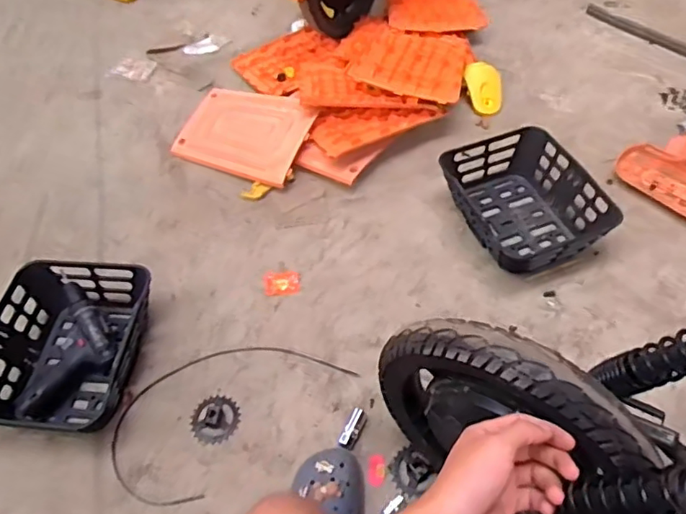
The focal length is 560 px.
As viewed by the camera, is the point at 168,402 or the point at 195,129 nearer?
the point at 168,402

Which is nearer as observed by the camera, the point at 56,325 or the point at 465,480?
the point at 465,480

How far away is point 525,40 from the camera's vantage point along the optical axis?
1655 mm

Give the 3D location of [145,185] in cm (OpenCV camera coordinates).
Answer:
(-46.8, -16.9, 133.5)

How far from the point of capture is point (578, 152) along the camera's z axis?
1.382 meters

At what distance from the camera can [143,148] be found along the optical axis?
1412 mm

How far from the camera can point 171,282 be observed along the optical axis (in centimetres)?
117.7

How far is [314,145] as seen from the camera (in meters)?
1.336

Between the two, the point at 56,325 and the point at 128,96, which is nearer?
the point at 56,325

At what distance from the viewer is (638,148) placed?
130.0 cm

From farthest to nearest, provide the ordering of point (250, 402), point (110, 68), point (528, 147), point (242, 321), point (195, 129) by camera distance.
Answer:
1. point (110, 68)
2. point (195, 129)
3. point (528, 147)
4. point (242, 321)
5. point (250, 402)

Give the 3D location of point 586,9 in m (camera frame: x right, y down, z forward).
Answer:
(0.749, -0.764, 1.735)

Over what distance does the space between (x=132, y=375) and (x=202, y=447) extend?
8.08 inches

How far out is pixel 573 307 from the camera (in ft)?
3.627

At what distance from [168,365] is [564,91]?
1221 millimetres

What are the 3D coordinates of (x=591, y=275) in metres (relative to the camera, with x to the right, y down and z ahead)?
(0.509, 0.038, 1.147)

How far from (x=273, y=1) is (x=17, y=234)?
108.2 cm

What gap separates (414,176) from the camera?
1.333m

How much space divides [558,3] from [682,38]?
371 millimetres

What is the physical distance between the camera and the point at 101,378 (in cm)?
105.2

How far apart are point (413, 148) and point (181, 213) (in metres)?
0.573

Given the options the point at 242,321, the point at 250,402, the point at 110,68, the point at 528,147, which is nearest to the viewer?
the point at 250,402

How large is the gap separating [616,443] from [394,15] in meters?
1.376
